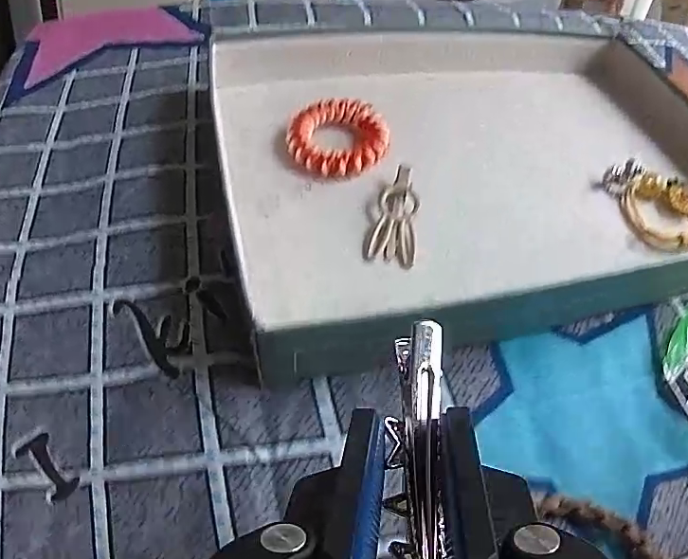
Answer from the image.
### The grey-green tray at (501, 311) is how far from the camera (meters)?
Roughly 0.21 m.

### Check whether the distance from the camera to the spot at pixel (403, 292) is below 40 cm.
Yes.

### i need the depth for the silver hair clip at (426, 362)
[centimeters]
Roughly 13 cm.

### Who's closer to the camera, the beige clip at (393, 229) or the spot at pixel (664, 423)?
The spot at pixel (664, 423).

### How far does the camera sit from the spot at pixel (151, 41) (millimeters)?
Roughly 380 mm.

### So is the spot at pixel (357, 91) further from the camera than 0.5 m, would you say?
No.

